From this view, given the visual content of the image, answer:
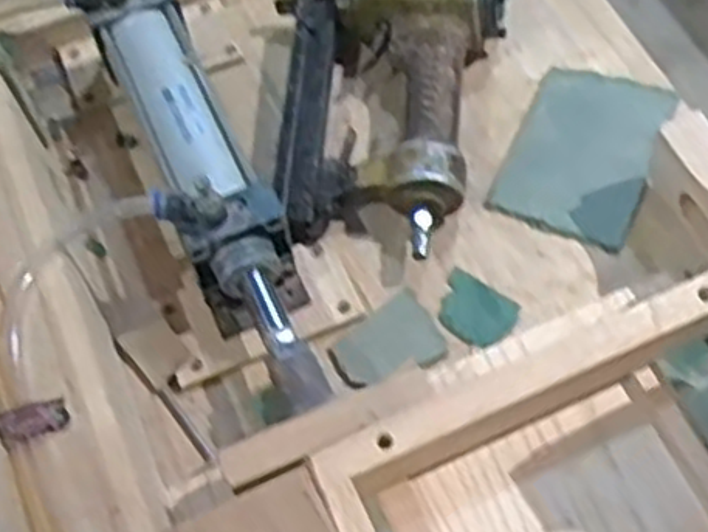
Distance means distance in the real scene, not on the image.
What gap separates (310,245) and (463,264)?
0.099m

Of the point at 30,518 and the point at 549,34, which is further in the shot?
the point at 549,34

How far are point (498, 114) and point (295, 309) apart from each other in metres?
0.206

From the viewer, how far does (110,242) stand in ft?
2.090

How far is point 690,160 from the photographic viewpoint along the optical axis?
564 millimetres

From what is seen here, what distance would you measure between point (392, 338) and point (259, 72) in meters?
0.233

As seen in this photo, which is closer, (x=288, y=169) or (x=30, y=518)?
(x=30, y=518)

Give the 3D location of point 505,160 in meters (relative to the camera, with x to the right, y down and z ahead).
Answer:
(0.103, -0.071, 0.653)

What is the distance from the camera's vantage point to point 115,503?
46.8 cm

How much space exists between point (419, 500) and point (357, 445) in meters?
0.060

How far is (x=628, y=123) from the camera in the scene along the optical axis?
25.73 inches

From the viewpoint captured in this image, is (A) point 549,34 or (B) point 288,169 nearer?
(B) point 288,169

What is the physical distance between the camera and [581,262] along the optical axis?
0.612m

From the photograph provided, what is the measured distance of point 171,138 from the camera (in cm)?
58.8

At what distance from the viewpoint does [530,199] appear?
0.634 metres

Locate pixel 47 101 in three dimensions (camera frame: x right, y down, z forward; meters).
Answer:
(-0.219, -0.117, 0.696)

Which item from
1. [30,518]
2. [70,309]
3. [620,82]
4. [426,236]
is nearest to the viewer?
[30,518]

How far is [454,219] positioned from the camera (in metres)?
0.631

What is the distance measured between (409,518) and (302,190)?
0.224 m

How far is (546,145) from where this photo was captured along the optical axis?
0.652 metres

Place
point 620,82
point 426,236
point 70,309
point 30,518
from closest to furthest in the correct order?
point 30,518 < point 70,309 < point 426,236 < point 620,82

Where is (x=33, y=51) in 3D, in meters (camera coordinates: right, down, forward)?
(-0.233, -0.155, 0.713)

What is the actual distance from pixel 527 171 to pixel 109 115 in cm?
29.3
